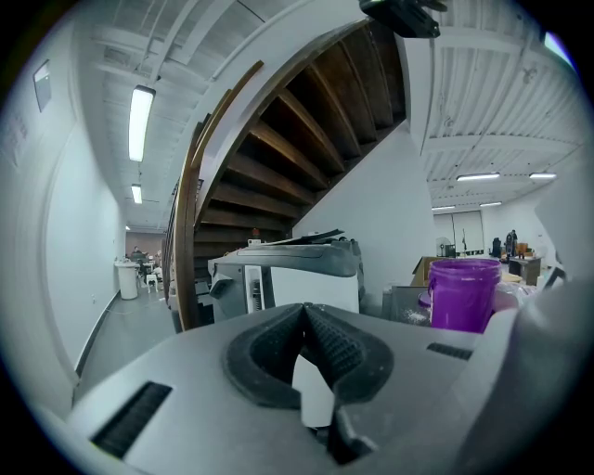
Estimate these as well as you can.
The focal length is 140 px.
Question: i need the depth for the point at 262,180
Answer in inches.
Answer: 41.8 inches

Question: How far do you reckon the point at 211,247 is from the wooden staircase located at 297,120 (inches)?
Answer: 58.2 inches

Question: What depth does the camera see the wooden staircase located at 297,120 at (inches)?
Answer: 31.3 inches

Question: Is the distance from the camera to the point at 284,201 smaller than the distance from the camera to the point at 339,290?
Answer: No

